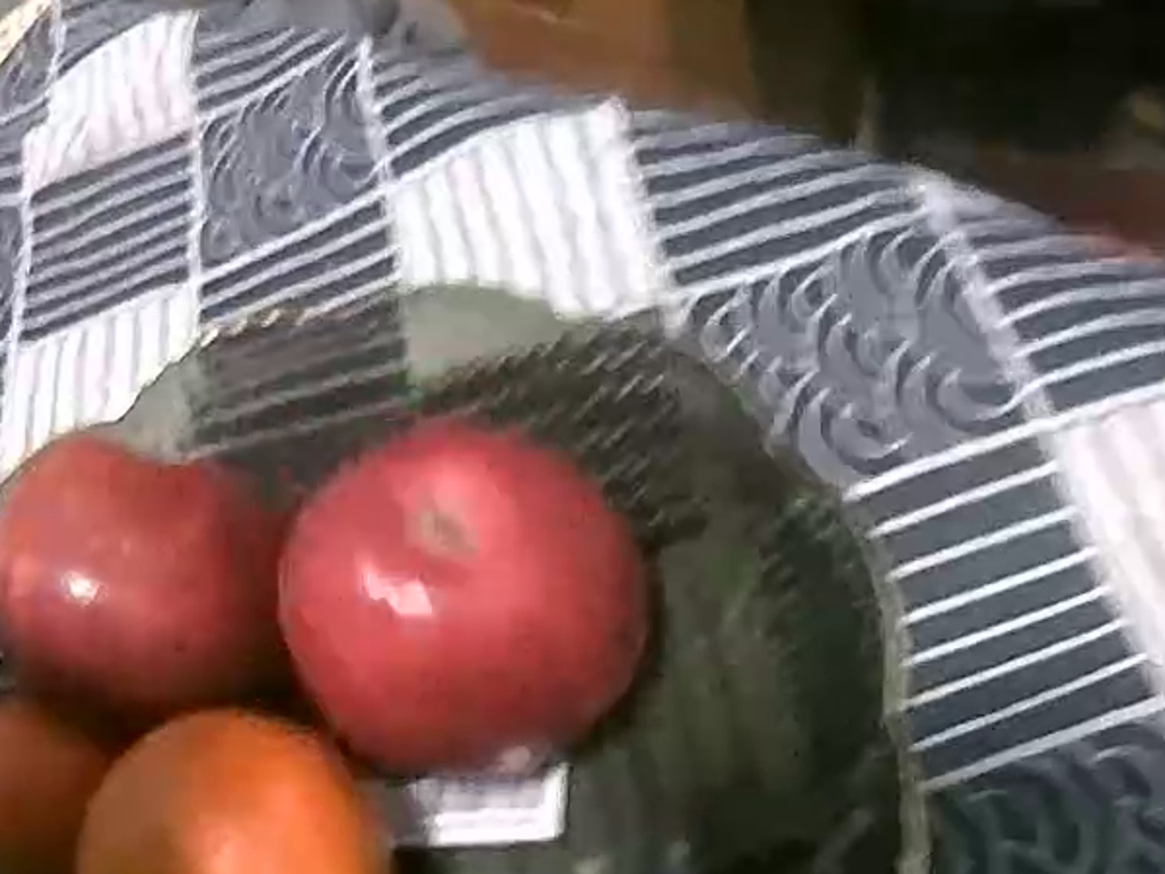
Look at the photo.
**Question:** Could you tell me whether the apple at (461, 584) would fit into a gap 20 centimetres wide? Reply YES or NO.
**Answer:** YES

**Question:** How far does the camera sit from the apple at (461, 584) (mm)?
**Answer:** 211 millimetres

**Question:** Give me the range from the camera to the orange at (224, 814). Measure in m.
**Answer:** 0.201 metres

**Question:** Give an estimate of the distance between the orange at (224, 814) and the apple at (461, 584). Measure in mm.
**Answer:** 60 millimetres

